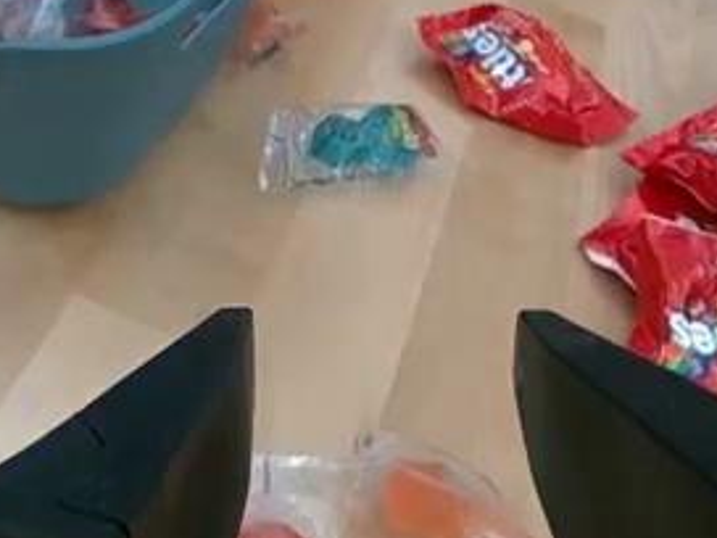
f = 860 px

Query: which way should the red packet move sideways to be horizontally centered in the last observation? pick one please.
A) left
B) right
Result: A
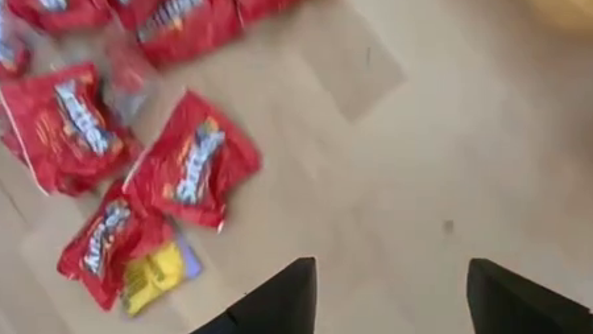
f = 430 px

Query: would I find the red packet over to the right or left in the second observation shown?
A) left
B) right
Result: A
